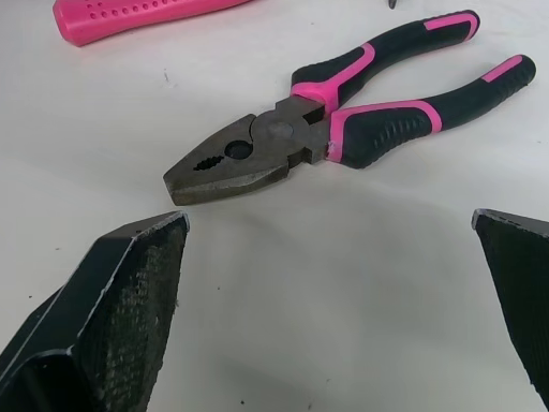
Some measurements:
Camera distance of point column 158, row 71, in inches? Return JSON.
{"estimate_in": 6.9}
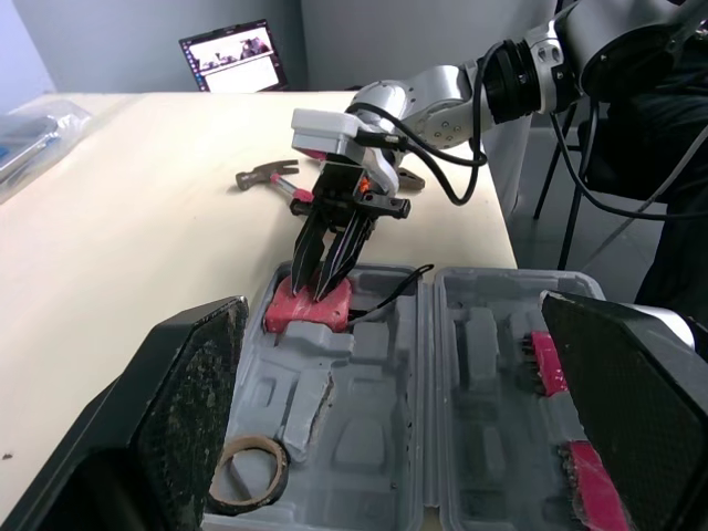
Camera distance of point column 554, row 300, in inches? Return JSON.
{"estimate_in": 3.9}
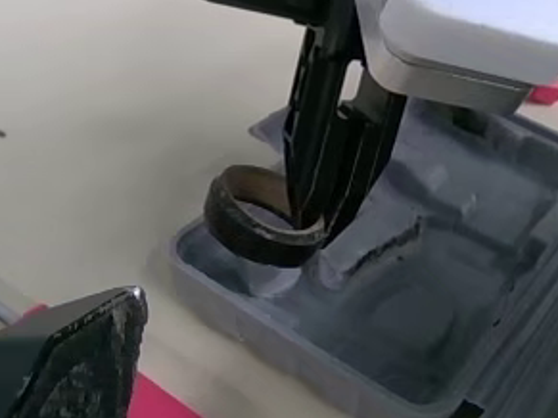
Camera distance of point column 71, row 376, in inches? Return JSON.
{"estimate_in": 3.0}
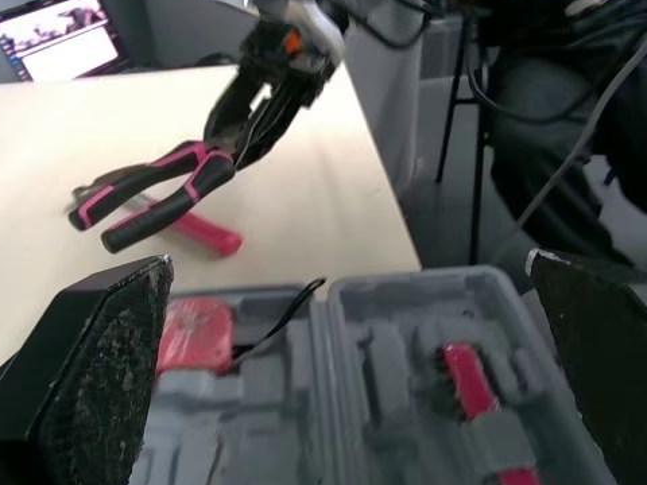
Camera distance of point column 365, row 458, in inches? Return JSON.
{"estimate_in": 10.2}
